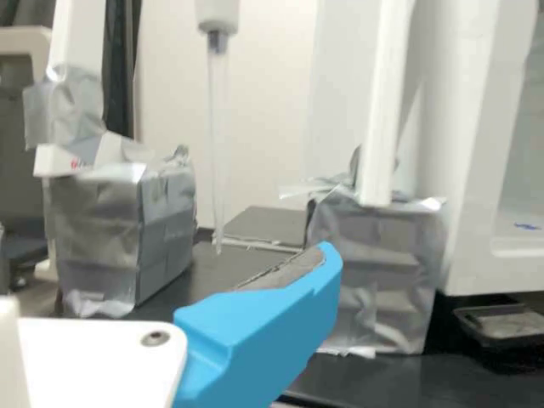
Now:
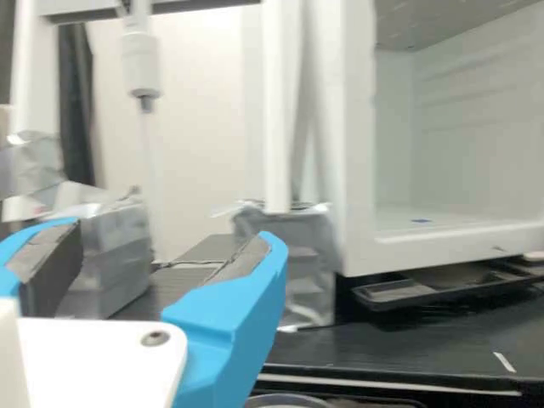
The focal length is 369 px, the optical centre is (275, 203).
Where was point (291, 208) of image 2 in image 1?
[392, 200]
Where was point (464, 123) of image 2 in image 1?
out of view
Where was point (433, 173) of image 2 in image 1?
[533, 168]
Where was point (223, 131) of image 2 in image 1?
[272, 94]
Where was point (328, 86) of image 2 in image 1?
[462, 38]
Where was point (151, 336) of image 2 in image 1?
on the gripper
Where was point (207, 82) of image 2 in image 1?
[262, 37]
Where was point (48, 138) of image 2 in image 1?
[90, 76]
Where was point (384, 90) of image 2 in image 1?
hidden
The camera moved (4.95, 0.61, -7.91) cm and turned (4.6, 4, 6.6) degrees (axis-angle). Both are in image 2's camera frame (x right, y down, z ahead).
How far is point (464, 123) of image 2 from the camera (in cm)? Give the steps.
Same point in image 1: out of view, so can't triangulate
Depth ~ 57.7 cm
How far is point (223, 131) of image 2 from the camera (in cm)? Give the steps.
Same point in image 1: (272, 94)
Lens distortion: small
With the camera's turn undone = (272, 94) rotated by (-4.6, -4, -6.6) degrees = (236, 128)
Disparity in x = 236 - 223 = 13 px
Pixels from centre = 236 - 275 = -39 px
Depth = (focal length * move right - pixels from centre * move ahead) / disparity = (369 * 4.95 - (-39) * (-7.91)) / 13 = (1826.55 - 308.49) / 13 = 1518.06 / 13 = 116.8 cm
